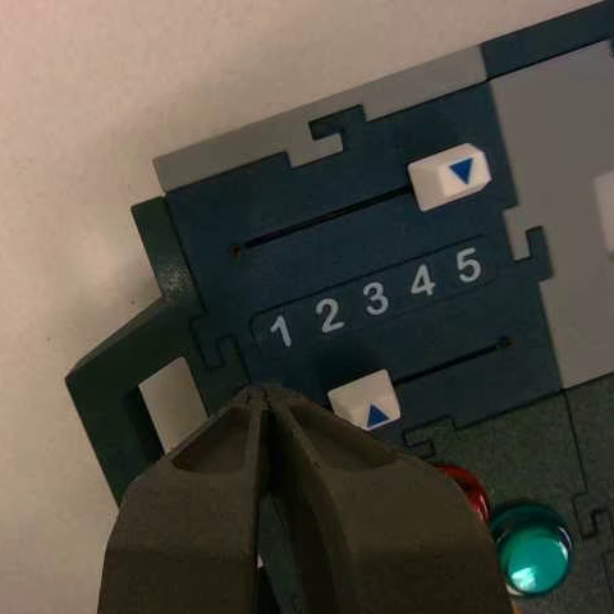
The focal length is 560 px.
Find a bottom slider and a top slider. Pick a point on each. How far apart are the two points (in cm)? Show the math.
Bottom slider: pixel (365, 403), depth ~ 15.5 cm
Top slider: pixel (448, 174), depth ~ 14.5 cm
Offset in the image plane ~ 6.5 cm
Depth offset = 15.5 - 14.5 = 1.0 cm
Straight-line distance = sqrt(offset in the image plane**2 + depth offset**2) = sqrt(6.5**2 + 1.0**2) = 6.6 cm
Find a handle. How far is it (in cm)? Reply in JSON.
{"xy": [128, 385], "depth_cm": 16.6}
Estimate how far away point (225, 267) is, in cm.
16.1
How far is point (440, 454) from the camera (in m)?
0.175
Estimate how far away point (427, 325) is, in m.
0.167
